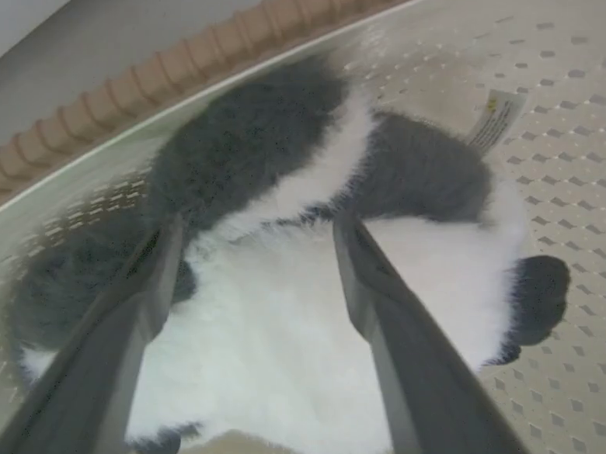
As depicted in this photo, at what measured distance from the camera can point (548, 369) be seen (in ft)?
0.731

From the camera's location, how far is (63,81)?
23.2 centimetres

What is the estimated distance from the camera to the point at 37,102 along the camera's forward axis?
236 mm

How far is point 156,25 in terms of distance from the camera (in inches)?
8.74

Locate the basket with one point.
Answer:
(238, 40)

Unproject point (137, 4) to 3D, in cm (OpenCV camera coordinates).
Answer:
(-10.3, -13.8, 21.8)

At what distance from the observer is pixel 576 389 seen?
207mm

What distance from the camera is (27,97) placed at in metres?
0.234

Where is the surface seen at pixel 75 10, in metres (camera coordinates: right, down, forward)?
(-0.142, -0.136, 0.216)

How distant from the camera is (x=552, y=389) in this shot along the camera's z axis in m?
0.218

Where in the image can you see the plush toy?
(269, 319)

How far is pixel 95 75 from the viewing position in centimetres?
23.1
